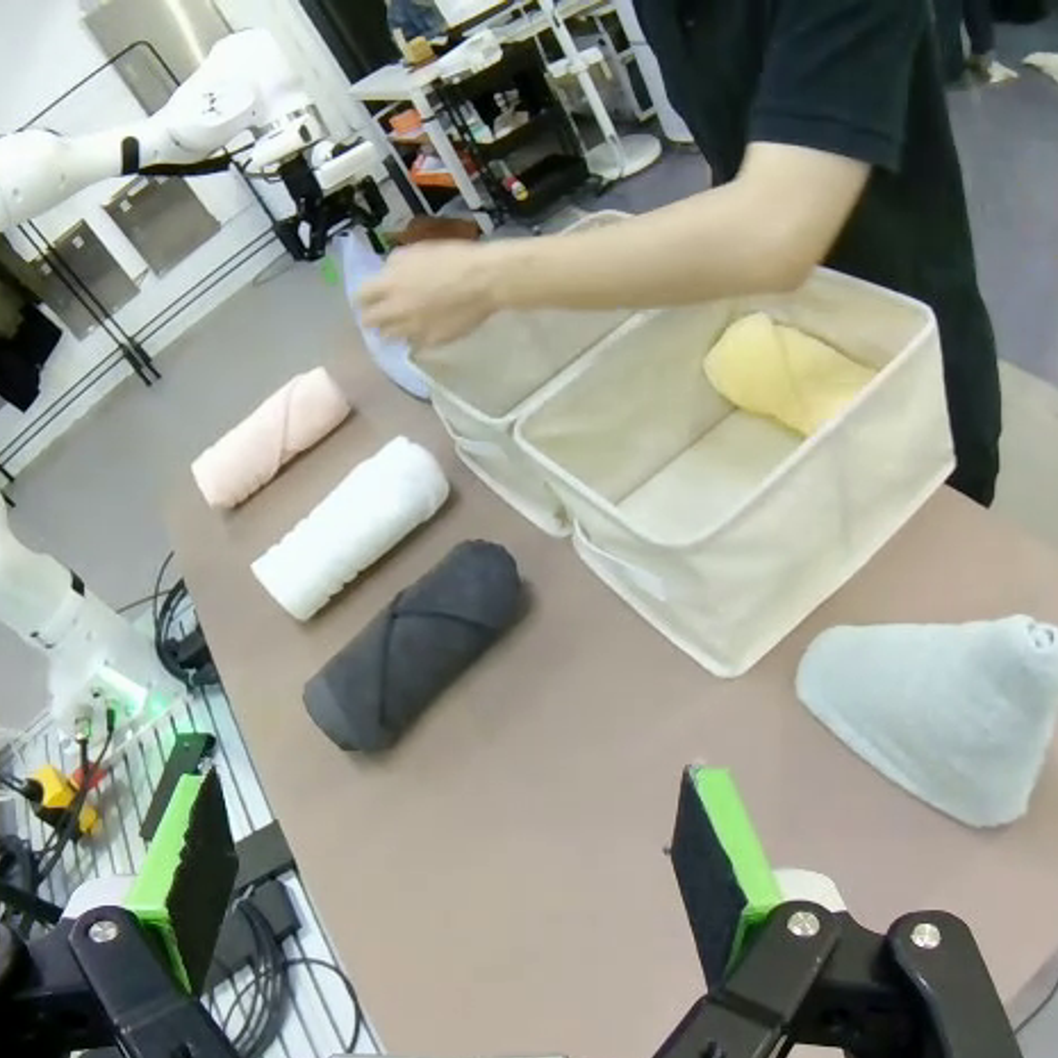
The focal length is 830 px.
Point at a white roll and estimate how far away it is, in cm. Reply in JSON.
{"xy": [397, 488], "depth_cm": 80.0}
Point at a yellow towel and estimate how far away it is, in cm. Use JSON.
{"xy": [770, 369], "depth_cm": 64.9}
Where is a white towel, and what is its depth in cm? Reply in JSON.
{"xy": [947, 706], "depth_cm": 35.7}
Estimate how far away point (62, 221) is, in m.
3.764
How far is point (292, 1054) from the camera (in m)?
0.688
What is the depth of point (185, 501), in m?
1.142
